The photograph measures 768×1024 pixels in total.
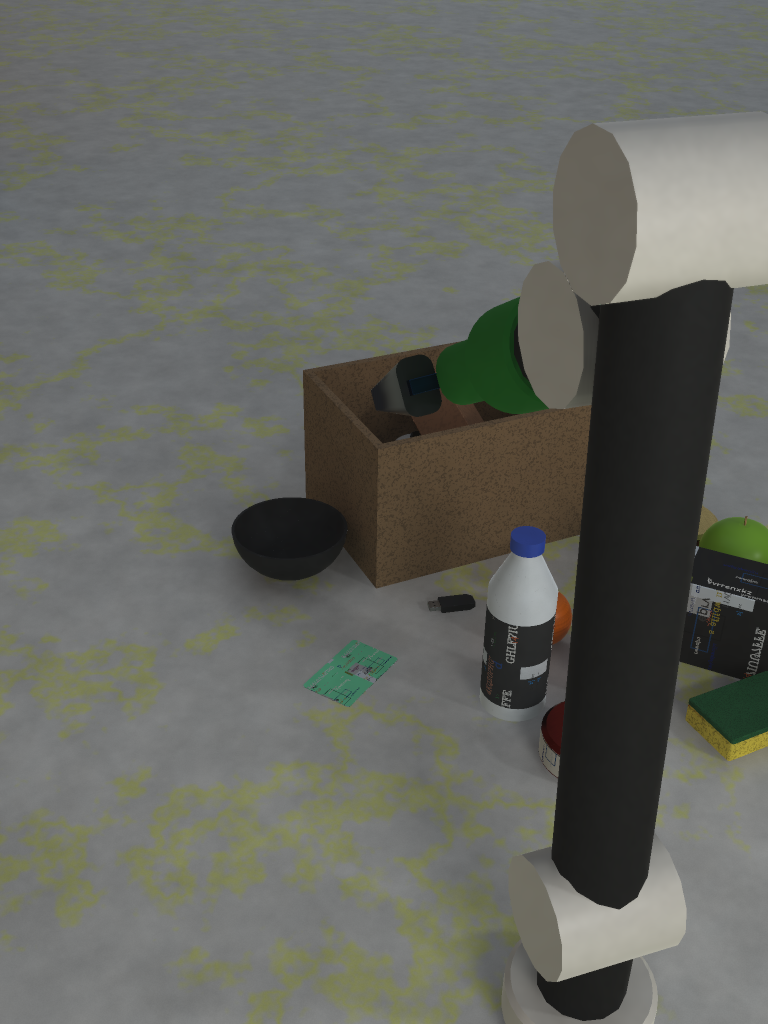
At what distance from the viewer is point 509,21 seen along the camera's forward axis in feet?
13.988

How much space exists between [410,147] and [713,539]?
1804 millimetres

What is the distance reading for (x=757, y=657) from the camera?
109.6 cm

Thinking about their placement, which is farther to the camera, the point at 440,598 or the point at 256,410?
the point at 256,410

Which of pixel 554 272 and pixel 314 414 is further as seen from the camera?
pixel 314 414

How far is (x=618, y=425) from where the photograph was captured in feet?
1.841

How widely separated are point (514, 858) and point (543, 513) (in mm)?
588

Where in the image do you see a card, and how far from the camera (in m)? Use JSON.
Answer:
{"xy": [350, 673], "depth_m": 1.114}

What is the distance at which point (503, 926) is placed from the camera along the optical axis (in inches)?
34.25

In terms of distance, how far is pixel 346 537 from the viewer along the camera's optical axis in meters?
1.284

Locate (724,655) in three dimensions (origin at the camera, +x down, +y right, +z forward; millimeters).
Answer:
(138, 328, 1111)

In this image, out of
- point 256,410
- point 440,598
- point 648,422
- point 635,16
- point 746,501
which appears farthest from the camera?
point 635,16

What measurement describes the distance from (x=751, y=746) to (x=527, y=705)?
0.200 meters

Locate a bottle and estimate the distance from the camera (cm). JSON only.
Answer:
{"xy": [519, 630], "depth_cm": 100.6}

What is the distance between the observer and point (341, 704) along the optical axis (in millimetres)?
1077

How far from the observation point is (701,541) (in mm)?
1229

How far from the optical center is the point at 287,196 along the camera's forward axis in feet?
7.895

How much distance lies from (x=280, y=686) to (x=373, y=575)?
18.8cm

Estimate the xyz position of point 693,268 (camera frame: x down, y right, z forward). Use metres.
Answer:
(-0.107, 0.136, 0.507)
